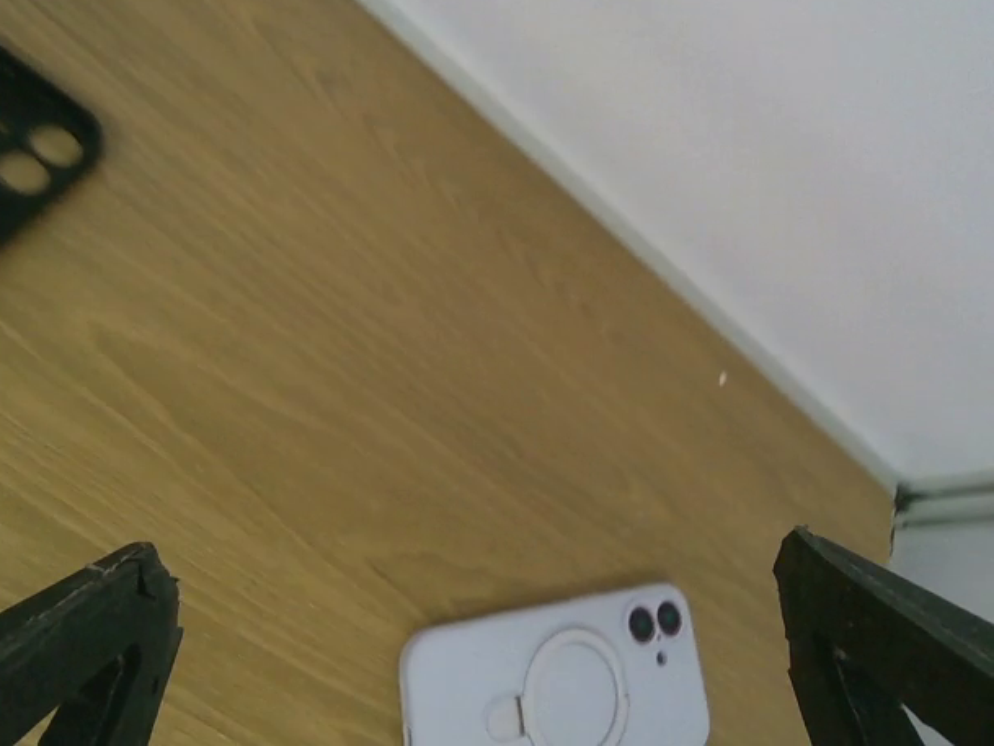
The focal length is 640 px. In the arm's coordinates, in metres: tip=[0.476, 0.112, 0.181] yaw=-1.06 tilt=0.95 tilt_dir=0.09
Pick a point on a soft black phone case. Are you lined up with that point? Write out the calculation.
Soft black phone case: at (2, 100)
Where the gripper would land if it went straight down: (250, 599)
Gap right in the image ≈ -0.112 m
Gap up in the image ≈ 0.174 m
Image right, in the arm's axes = (cos(yaw), sin(yaw)) = (cos(-1.06), sin(-1.06)) = (0.489, -0.872)
Image up, in the arm's axes = (-sin(yaw), cos(yaw)) = (0.872, 0.489)
Move = gap right × image right + gap up × image up = -0.112 × (0.489, -0.872) + 0.174 × (0.872, 0.489) = (0.097, 0.183) m
New position = tip + move = (0.476, 0.112) + (0.097, 0.183) = (0.573, 0.295) m
Distance to move = √(0.097² + 0.183²) = 0.207 m
Lined up (within 0.02 m)? 0.207 ≥ 0.02, so no
